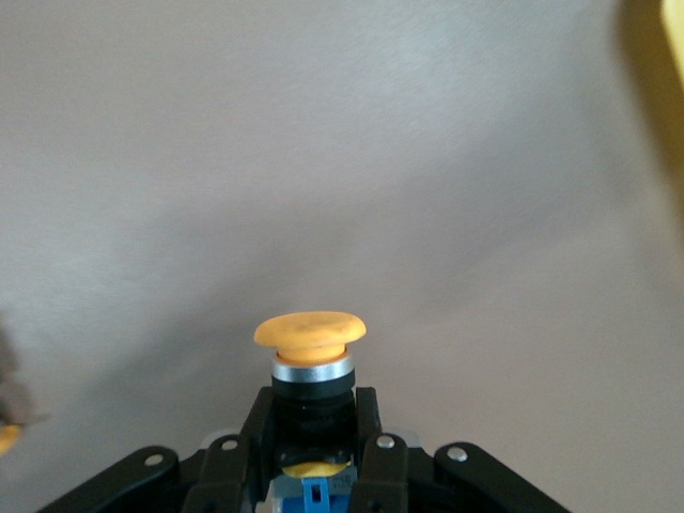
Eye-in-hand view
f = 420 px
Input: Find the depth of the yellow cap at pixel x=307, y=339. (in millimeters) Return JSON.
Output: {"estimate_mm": 132}
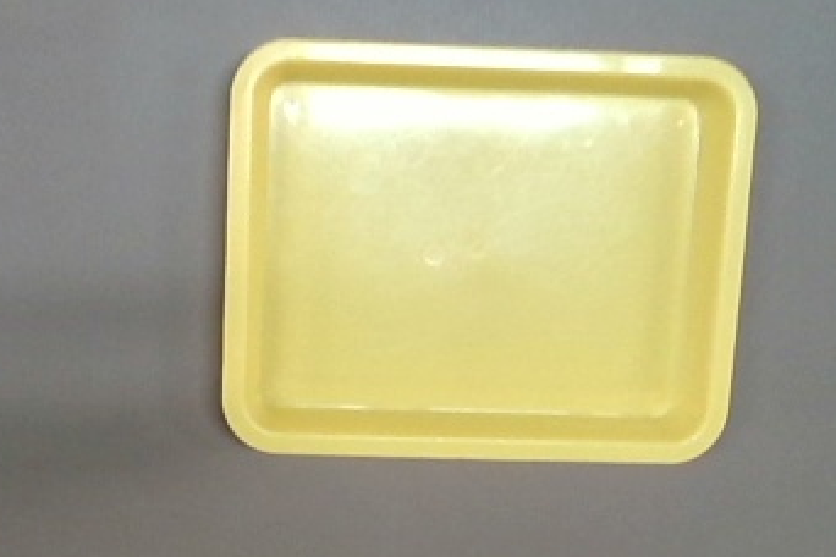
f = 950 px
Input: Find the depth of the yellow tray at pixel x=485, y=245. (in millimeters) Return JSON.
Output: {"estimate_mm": 627}
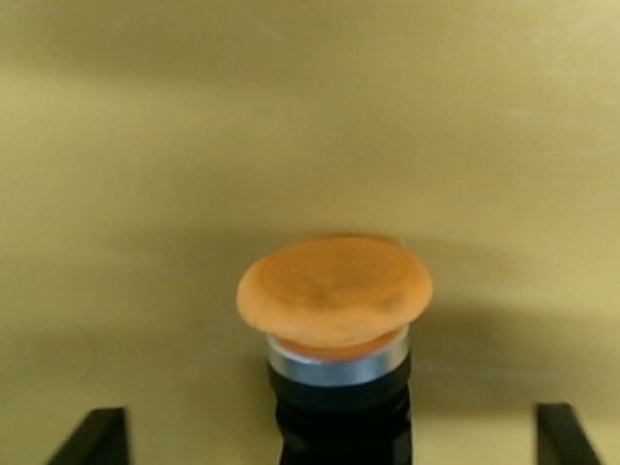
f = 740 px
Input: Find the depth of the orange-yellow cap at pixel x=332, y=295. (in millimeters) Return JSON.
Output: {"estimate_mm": 141}
